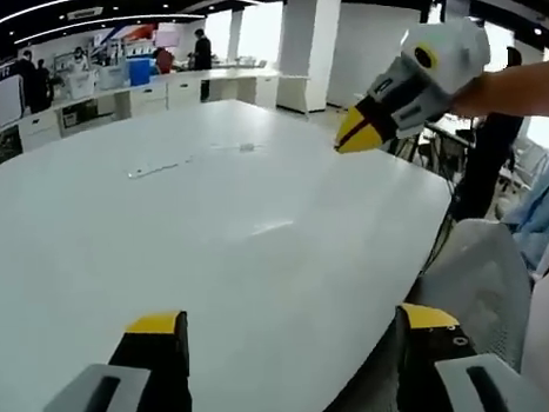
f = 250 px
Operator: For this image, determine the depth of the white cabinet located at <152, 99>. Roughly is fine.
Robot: Roughly 210 cm
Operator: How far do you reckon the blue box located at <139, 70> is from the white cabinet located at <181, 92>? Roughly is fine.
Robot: Roughly 55 cm
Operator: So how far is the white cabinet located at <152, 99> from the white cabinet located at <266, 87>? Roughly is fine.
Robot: Roughly 153 cm
